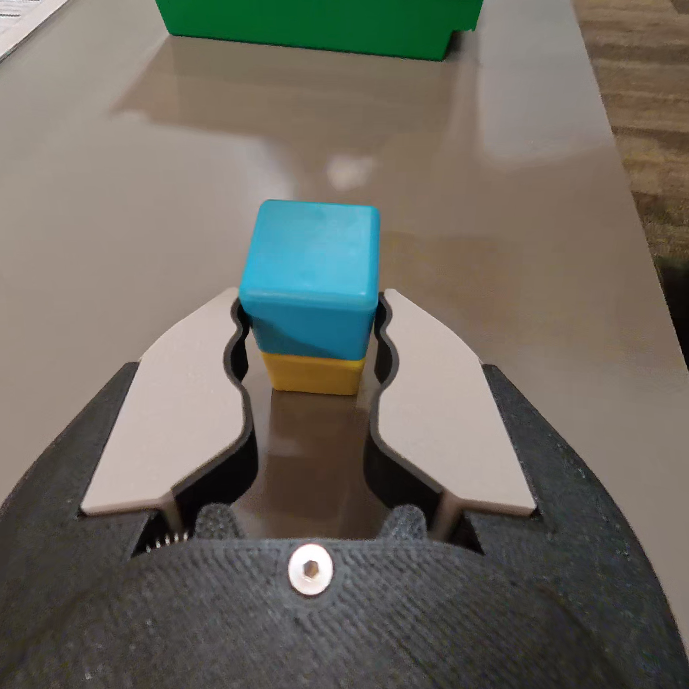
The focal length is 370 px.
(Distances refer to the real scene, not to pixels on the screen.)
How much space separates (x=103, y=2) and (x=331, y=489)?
1.766 ft

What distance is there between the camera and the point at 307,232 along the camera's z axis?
0.116m

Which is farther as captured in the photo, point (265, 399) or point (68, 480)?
point (265, 399)

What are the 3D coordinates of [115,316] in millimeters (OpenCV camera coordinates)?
(-126, -16, 193)

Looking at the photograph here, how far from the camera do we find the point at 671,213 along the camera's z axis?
1.235m

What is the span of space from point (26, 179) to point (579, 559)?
1.139ft

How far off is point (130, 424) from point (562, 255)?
23.9 centimetres

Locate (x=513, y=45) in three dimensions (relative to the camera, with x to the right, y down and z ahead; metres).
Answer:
(0.154, -0.276, 0.333)

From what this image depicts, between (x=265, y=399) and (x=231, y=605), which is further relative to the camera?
(x=265, y=399)

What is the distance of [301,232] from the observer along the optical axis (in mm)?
116

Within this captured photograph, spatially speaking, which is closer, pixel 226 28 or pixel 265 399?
pixel 265 399

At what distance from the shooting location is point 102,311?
19.3 centimetres

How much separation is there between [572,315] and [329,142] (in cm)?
19.8

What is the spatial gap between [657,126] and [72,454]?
6.639ft

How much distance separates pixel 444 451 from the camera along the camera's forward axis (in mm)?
74

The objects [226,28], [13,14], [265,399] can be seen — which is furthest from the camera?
[13,14]

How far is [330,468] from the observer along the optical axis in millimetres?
166

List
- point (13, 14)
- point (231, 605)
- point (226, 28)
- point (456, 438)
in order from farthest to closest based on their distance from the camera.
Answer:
point (13, 14) > point (226, 28) > point (456, 438) > point (231, 605)

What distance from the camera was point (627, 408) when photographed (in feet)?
0.607

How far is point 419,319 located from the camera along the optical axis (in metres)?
0.110

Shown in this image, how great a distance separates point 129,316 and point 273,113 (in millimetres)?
199

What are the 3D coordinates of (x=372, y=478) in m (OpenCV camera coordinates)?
(0.005, 0.027, 0.079)

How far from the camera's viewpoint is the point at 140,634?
45mm
